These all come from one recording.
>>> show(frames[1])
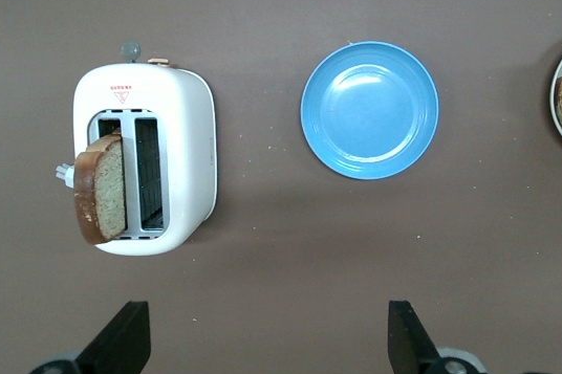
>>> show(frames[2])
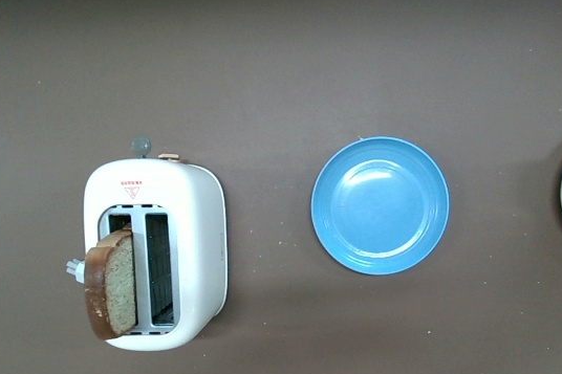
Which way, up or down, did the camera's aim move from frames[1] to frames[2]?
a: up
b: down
a
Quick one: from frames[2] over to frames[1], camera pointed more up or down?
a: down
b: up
a
